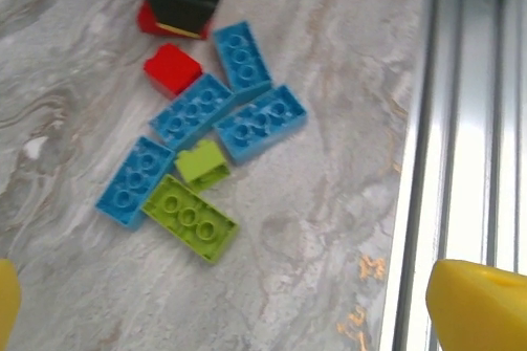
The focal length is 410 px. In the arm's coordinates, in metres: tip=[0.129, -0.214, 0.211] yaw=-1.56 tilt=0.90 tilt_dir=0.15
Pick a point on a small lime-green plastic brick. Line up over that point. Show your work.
Small lime-green plastic brick: pixel (174, 206)
Spot straight below the gripper: (276, 311)
Gap right in the picture ≈ -0.067 m
Gap up in the picture ≈ 0.069 m
Picture right, in the arm's axes = (cos(yaw), sin(yaw)) = (cos(-1.56), sin(-1.56)) = (0.011, -1.000)
Picture up, in the arm's axes = (-sin(yaw), cos(yaw)) = (1.000, 0.011)
Move = gap right × picture right + gap up × picture up = -0.067 × (0.011, -1.000) + 0.069 × (1.000, 0.011) = (0.068, 0.068) m
New position = tip + move = (0.129, -0.214) + (0.068, 0.068) = (0.197, -0.146) m
Distance to move = √(0.068² + 0.068²) = 0.096 m
Lined up before the move (within 0.02 m)? 0.096 ≥ 0.02, so no
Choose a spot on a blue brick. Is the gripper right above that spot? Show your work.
Blue brick: pixel (149, 160)
Spot straight below the gripper: (276, 311)
Gap right in the picture ≈ -0.087 m
Gap up in the picture ≈ 0.104 m
Picture right, in the arm's axes = (cos(yaw), sin(yaw)) = (cos(-1.56), sin(-1.56)) = (0.011, -1.000)
Picture up, in the arm's axes = (-sin(yaw), cos(yaw)) = (1.000, 0.011)
Move = gap right × picture right + gap up × picture up = -0.087 × (0.011, -1.000) + 0.104 × (1.000, 0.011) = (0.103, 0.088) m
New position = tip + move = (0.129, -0.214) + (0.103, 0.088) = (0.232, -0.126) m
Distance to move = √(0.103² + 0.088²) = 0.135 m
Lined up (within 0.02 m)? 0.135 ≥ 0.02, so no
